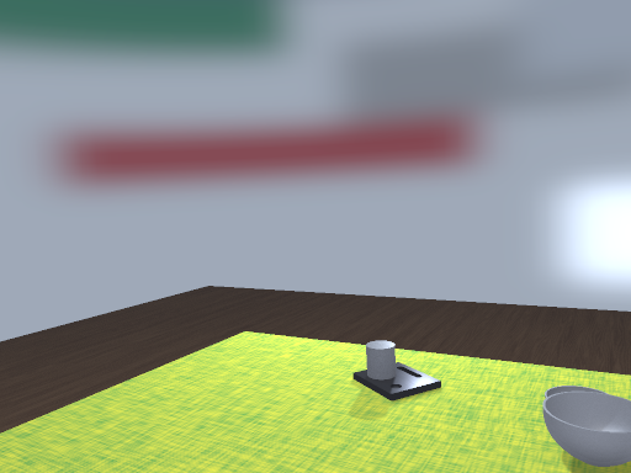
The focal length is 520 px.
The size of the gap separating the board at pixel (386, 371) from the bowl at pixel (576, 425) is 7.6 in.
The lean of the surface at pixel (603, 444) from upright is 9 deg.
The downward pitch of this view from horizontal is 5 deg.
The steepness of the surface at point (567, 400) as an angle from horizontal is 85 deg.
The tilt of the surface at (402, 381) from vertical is 89 deg.
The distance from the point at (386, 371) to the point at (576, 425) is 10.6 in.
